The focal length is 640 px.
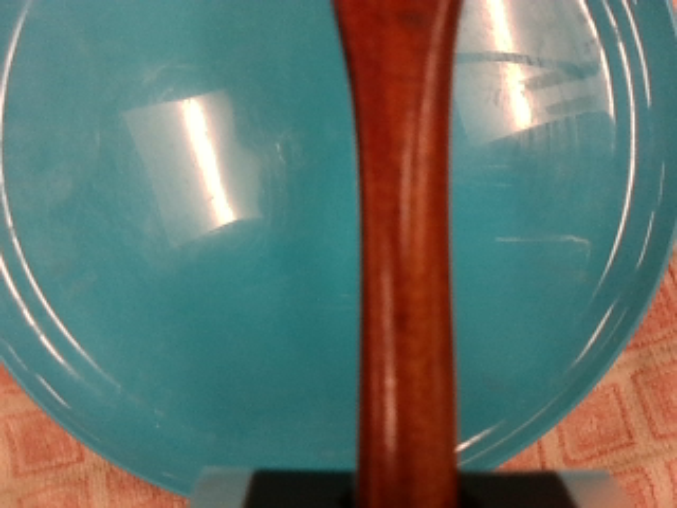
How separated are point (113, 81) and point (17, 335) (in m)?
0.065

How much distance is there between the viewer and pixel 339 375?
0.517 feet

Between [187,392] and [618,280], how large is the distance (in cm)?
10.7

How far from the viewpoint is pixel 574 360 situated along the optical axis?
6.07 inches

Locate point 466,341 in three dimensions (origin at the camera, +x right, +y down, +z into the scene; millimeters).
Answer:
(28, 21, 156)

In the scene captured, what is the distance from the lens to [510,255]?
155 millimetres

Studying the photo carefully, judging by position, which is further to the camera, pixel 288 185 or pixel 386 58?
pixel 288 185

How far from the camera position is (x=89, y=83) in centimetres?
15.5

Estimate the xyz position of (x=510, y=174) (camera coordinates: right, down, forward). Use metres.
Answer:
(0.038, -0.019, 0.154)

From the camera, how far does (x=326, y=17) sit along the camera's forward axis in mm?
153

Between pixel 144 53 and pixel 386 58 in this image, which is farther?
pixel 144 53

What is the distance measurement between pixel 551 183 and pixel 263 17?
7.9 centimetres

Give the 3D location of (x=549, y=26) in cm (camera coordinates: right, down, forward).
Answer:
(4.7, -5.3, 15.2)

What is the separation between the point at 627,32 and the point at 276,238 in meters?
0.096

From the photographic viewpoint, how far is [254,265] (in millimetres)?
157

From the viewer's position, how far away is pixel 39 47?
154mm

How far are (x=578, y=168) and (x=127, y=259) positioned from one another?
0.110 m

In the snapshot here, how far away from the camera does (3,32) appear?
0.153 m

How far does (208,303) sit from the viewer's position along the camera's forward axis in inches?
6.22

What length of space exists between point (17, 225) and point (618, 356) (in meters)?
0.147

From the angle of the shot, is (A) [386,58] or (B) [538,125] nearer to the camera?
(A) [386,58]
